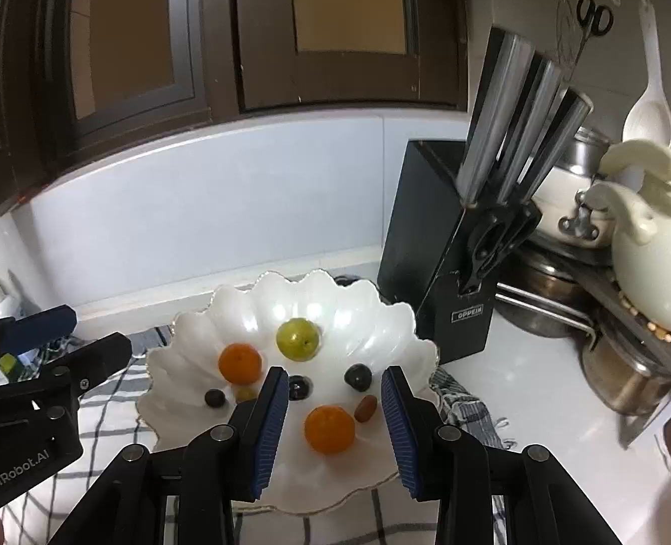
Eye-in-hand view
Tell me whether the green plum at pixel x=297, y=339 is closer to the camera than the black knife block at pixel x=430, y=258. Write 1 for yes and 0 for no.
0
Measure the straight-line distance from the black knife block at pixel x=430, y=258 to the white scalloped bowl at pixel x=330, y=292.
0.140 m
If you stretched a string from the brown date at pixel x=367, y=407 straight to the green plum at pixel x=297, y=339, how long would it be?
0.103 m
